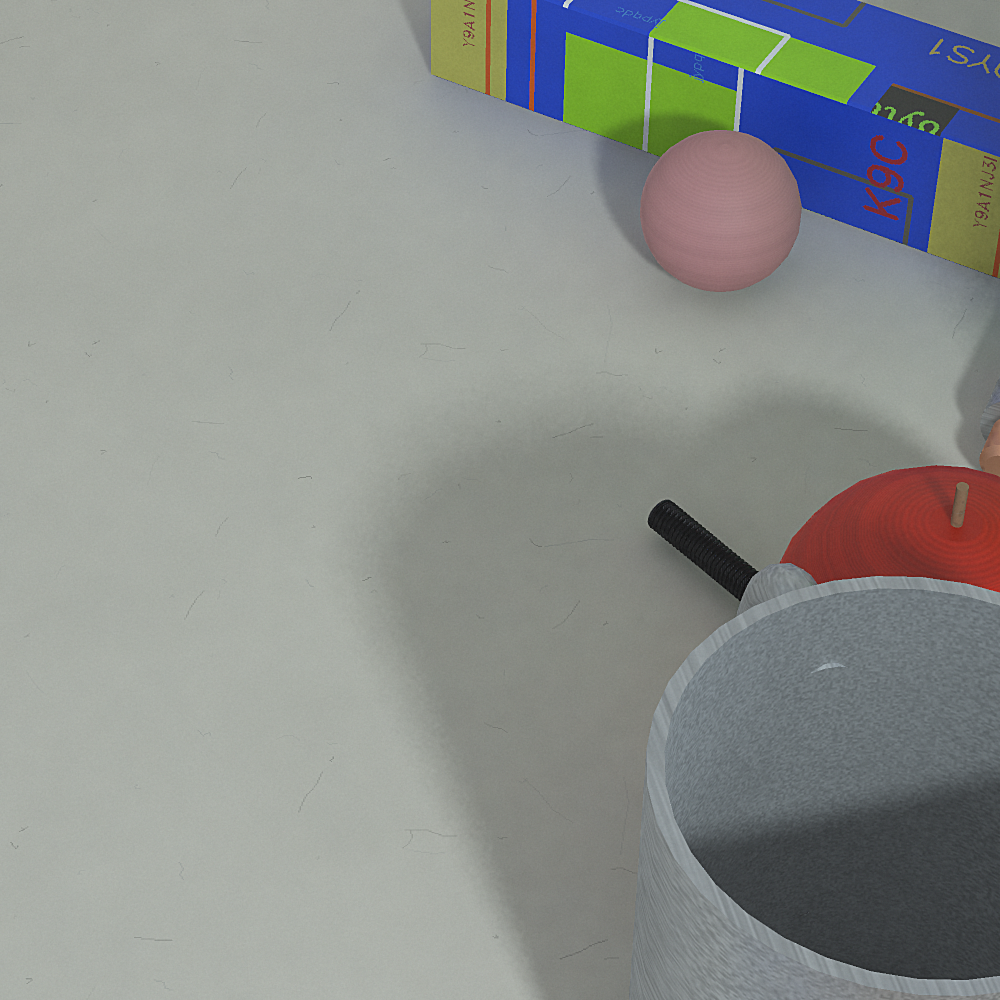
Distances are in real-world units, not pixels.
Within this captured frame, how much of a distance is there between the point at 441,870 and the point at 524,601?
7.9 centimetres

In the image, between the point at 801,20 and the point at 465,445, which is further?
the point at 801,20

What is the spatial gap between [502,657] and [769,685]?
0.141 metres

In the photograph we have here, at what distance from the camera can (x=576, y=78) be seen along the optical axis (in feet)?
2.609

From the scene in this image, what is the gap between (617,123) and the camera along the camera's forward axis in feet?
2.617

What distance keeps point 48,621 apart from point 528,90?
8.55 inches

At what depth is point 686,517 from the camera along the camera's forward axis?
68.9cm

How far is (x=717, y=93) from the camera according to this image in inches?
30.46

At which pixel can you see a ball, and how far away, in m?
[720,210], 0.731 m

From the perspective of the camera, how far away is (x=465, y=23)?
0.804 meters

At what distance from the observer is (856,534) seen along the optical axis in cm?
61.0

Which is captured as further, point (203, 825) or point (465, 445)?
point (465, 445)

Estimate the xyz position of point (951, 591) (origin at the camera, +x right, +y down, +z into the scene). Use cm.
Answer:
(7.8, 1.6, 52.7)

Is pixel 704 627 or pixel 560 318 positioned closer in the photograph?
pixel 704 627

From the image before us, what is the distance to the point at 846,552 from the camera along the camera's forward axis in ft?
1.996

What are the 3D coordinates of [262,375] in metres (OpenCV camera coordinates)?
(-0.057, -0.030, 0.735)

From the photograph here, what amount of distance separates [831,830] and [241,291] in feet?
0.825

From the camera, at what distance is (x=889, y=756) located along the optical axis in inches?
21.99
